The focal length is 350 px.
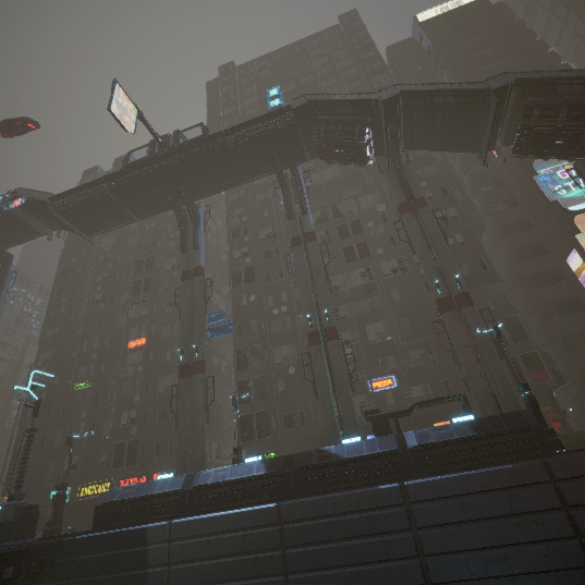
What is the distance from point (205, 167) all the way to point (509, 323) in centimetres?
2829

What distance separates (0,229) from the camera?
37.6 metres

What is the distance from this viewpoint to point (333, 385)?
77.7 feet

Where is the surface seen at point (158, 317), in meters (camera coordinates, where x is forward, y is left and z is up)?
(39.57, 15.21, -2.81)

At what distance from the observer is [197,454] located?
23.8m

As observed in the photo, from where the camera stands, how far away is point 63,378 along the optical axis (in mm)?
39646

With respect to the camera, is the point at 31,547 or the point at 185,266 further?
the point at 185,266

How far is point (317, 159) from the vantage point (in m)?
43.5

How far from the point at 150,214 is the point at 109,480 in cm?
2548

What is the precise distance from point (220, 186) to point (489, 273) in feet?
82.3

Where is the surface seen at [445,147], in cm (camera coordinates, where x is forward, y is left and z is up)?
(2728, -1197, 1141)

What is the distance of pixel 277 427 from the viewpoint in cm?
2987

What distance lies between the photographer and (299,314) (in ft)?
113

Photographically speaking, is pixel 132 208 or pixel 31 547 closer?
pixel 31 547

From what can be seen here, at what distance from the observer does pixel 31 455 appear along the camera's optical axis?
34388mm

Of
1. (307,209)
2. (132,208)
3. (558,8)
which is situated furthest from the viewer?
(558,8)

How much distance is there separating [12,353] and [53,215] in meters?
51.6

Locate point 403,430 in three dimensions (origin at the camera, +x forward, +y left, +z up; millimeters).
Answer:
(26505, -8410, -10462)

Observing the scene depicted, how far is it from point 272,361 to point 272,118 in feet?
69.8

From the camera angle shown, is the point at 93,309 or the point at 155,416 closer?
the point at 155,416

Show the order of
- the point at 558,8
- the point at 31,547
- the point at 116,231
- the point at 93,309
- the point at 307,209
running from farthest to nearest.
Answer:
the point at 558,8 → the point at 116,231 → the point at 93,309 → the point at 307,209 → the point at 31,547

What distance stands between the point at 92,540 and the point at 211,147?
1111 inches

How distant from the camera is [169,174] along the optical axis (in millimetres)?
31140
